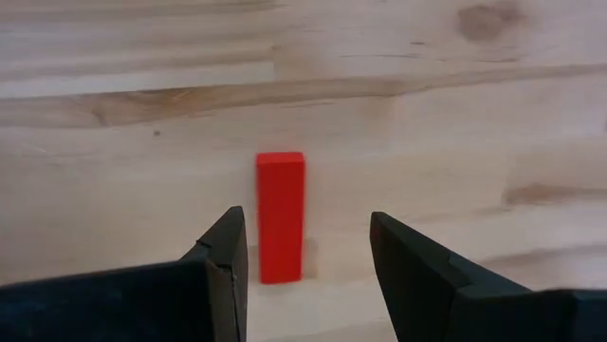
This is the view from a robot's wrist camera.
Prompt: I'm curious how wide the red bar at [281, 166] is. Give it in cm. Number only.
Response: 2.5

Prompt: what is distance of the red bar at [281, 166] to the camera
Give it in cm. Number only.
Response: 16.1

